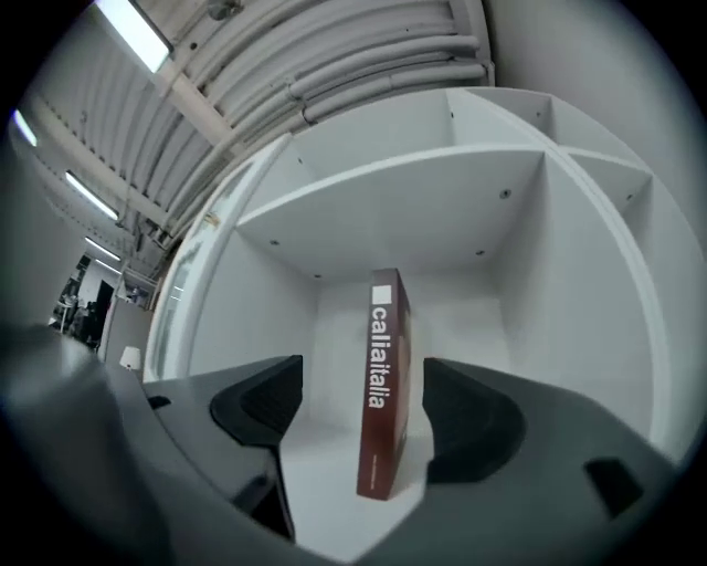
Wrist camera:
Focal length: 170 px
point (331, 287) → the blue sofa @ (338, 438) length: No blue sofa in view.
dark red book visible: True.
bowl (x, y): Bowl not found.
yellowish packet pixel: Yellowish packet not found.
